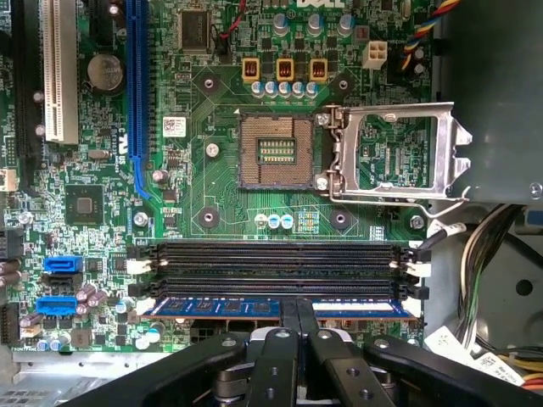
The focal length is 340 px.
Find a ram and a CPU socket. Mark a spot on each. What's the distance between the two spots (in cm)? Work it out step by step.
Ram: pixel (228, 306), depth ≈ 17.7 cm
CPU socket: pixel (277, 152), depth ≈ 19.0 cm
Gap across the image ≈ 8.7 cm
Depth gap = 19.0 - 17.7 = 1.3 cm
Total distance = sqrt(gap across the image^2 + depth gap^2) = sqrt(8.7^2 + 1.3^2) = 8.8 cm
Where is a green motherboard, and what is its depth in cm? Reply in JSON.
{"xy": [212, 187], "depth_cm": 19.1}
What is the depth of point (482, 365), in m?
0.164
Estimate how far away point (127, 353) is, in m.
0.208
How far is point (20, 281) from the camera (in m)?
0.194
